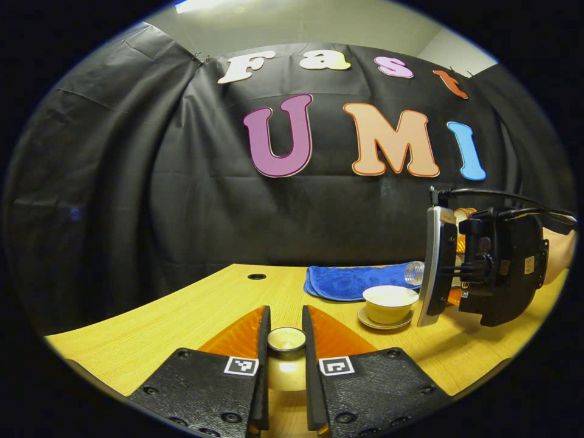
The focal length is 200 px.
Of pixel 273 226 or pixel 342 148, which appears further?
pixel 273 226

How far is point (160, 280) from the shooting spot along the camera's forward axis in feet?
1.84

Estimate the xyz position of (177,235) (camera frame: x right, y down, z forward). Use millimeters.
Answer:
(-394, 64, 589)

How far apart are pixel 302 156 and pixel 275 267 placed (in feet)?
1.42

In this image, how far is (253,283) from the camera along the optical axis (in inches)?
18.55

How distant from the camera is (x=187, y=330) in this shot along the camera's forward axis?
0.20 metres

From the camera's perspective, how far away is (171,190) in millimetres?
580

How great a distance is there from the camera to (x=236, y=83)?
66.7 centimetres

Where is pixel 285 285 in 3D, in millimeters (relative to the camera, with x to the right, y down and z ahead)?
(-17, 189, 460)

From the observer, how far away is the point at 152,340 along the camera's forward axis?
6.03 inches

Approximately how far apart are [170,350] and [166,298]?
183 millimetres

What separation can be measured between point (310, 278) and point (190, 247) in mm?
444

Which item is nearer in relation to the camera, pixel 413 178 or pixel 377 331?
pixel 377 331

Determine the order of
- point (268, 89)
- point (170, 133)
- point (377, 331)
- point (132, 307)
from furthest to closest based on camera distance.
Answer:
point (268, 89) → point (170, 133) → point (132, 307) → point (377, 331)

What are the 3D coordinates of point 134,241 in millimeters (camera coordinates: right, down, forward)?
(-515, 82, 482)

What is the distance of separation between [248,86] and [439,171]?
0.87 m

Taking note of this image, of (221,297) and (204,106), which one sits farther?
(204,106)

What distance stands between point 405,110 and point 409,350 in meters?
0.80

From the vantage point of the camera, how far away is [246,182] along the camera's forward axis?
0.68 meters

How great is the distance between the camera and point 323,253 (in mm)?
662

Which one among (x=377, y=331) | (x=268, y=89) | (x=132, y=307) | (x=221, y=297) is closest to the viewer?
(x=377, y=331)

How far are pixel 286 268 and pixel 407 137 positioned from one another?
669 millimetres

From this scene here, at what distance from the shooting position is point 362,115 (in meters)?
0.55
